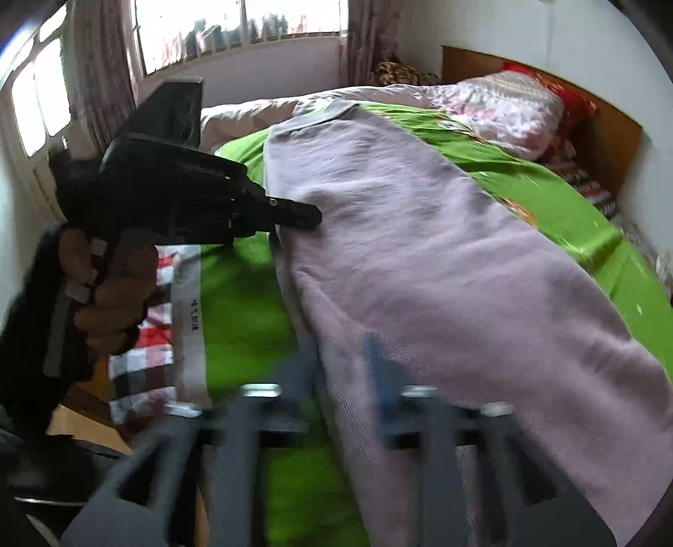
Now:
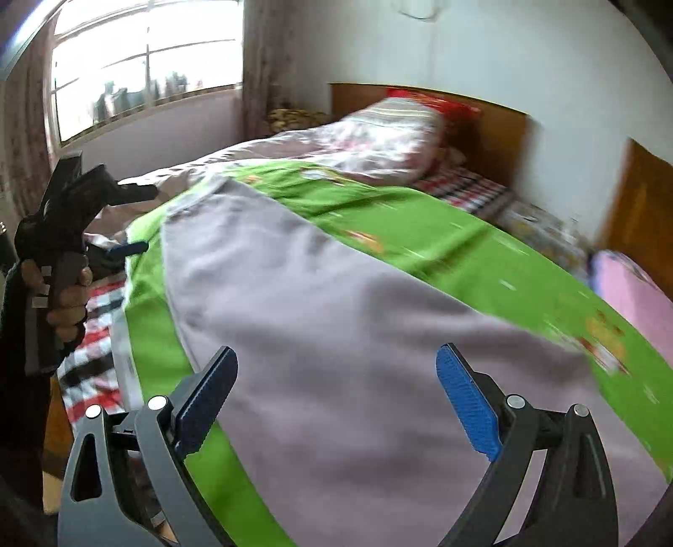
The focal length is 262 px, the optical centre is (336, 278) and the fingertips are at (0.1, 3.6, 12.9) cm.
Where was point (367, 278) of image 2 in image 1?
[544, 258]
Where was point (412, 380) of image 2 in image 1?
[584, 409]
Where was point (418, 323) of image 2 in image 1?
[591, 335]
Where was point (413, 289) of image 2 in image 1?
[588, 288]
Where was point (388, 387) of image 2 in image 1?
[563, 415]
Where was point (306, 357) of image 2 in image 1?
[472, 351]
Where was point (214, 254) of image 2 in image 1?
[339, 184]
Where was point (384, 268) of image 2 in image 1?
[557, 251]
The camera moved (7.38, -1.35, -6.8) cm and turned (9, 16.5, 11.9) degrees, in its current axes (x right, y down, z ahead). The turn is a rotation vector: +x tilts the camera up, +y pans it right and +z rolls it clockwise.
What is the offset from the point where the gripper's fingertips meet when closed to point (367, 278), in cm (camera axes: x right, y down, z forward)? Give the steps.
In image 1: (544, 258)
Lens distortion: too large to triangulate
Depth by eye ≈ 26.3 cm
Right of the camera = (x − centre x) × depth ÷ focal length = (367 − 336) × 26.3 ÷ 262 = 3.1 cm
Down from the camera = (y − centre y) × depth ÷ focal length = (278 − 278) × 26.3 ÷ 262 = 0.0 cm
From the fingertips = (right, down, depth) − fingertips = (3.1, 0.0, 26.3) − (0.1, 3.6, 12.9) = (3.0, -3.6, 13.4) cm
Between the fingers? no
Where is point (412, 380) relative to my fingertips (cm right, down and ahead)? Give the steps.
In image 1: (584, 409)
Lens distortion: too large to triangulate
Depth by eye ≈ 18.5 cm
Right of the camera ≈ 5.8 cm
Down from the camera ≈ 7.8 cm
From the fingertips = (right, down, depth) − fingertips = (5.8, 7.8, 18.5) − (0.1, 3.6, 12.9) = (5.7, 4.2, 5.6) cm
Between the fingers? no
